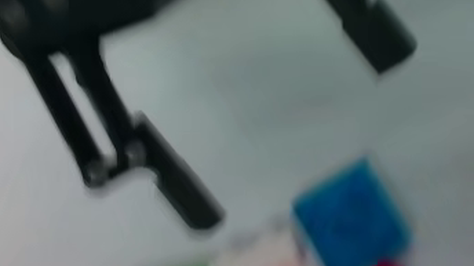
Question: Estimate the camera's range to the blue block at (352,219). [cm] No need to be exact. Spell it out.
Answer: twenty-nine centimetres

Question: Before I pick it up, is the blue block at (352,219) wider than 1 centimetre?
Answer: yes

